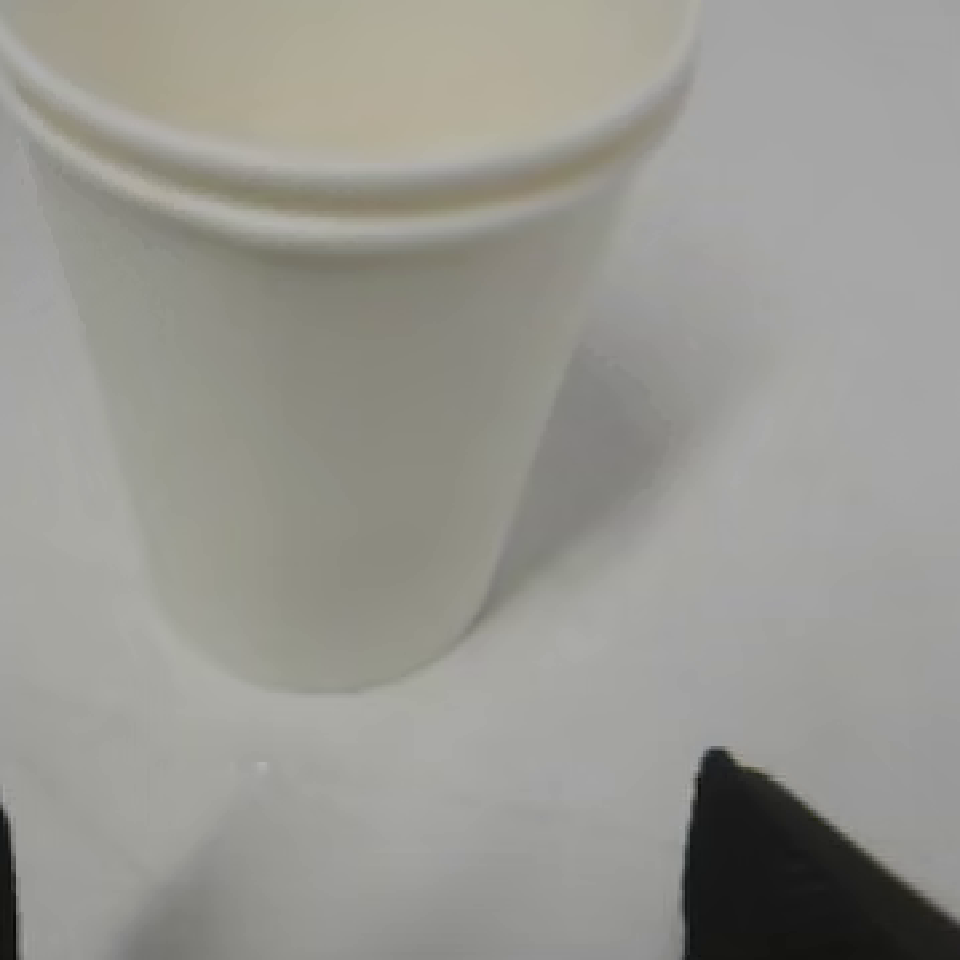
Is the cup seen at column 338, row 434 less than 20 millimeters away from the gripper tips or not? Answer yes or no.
no
